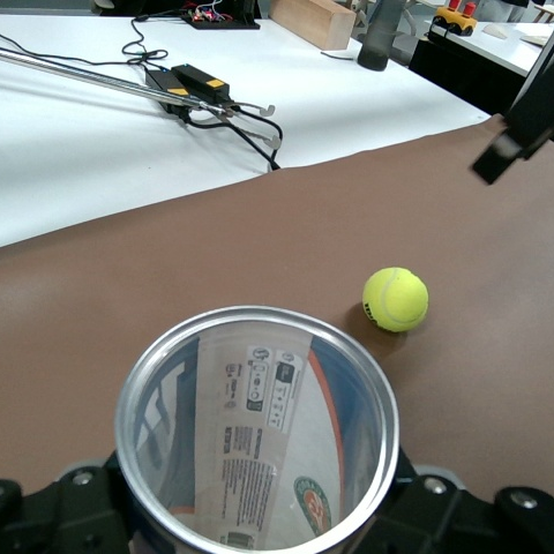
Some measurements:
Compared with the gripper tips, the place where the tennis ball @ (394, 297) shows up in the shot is higher.
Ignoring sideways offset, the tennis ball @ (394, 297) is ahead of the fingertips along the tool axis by 0.29 m.
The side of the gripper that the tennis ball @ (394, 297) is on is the right.
